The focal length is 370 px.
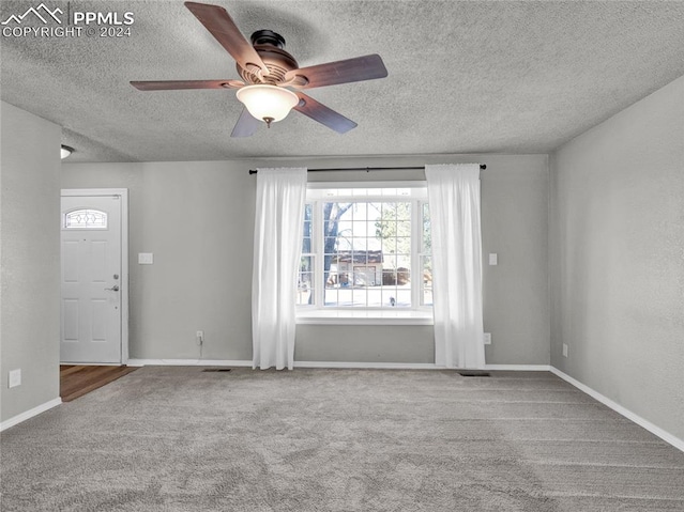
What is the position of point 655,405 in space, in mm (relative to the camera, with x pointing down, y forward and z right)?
(1040, 2576, 2178)

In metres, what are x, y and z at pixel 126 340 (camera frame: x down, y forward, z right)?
(0.99, 4.33, -2.50)

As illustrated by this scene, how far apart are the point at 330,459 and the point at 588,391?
8.25ft

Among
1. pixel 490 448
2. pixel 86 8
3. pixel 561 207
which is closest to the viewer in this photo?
pixel 86 8

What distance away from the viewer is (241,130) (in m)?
2.34

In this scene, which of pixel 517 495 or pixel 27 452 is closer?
pixel 517 495

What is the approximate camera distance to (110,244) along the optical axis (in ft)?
14.3

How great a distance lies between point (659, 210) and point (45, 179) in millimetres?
4626

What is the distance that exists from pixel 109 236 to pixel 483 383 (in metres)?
4.42

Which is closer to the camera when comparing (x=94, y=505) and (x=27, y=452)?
(x=94, y=505)

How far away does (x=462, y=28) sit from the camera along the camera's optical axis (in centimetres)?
183

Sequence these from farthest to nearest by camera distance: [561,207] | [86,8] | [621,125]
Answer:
[561,207] → [621,125] → [86,8]

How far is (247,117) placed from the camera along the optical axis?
2.17 metres

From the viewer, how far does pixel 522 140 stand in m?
3.59

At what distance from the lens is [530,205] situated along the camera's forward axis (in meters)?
4.10

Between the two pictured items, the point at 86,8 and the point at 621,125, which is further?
the point at 621,125

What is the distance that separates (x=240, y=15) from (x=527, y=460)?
113 inches

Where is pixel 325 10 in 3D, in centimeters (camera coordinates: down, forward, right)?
(-112, 169, -7)

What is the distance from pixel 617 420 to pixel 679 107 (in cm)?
222

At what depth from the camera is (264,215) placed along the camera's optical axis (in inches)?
162

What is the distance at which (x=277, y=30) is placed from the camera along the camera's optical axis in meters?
1.82

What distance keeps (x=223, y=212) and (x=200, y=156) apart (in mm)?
653

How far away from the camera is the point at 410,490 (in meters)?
1.96
